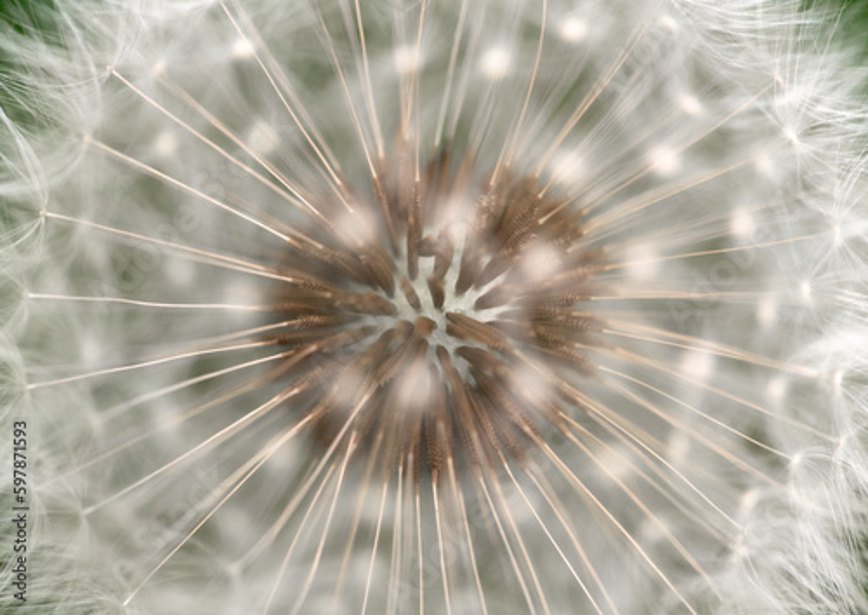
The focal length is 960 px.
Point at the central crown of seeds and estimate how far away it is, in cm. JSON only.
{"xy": [436, 317], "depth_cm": 3.8}
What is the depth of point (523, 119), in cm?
4.0
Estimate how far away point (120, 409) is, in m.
0.04
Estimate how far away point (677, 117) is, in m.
0.04
